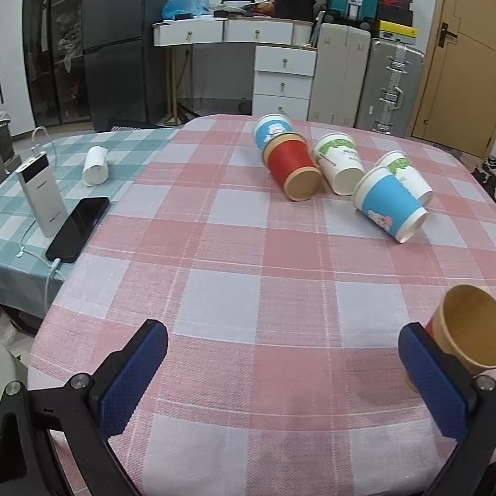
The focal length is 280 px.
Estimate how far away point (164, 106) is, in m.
1.701
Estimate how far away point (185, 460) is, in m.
0.146
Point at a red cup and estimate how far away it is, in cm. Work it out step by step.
Pixel: (288, 158)
Endpoints: (273, 177), (312, 158)
Size in pixels = sqrt((312 - 273)^2 + (177 - 158)^2) = 43 px
Physical size: about 6.1 cm
Distance from the camera = focal length * physical size / size in pixels = 280 * 6.1 / 43 = 39.7 cm
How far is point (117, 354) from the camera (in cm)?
7.8
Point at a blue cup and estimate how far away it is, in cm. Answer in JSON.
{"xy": [380, 196], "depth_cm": 32.5}
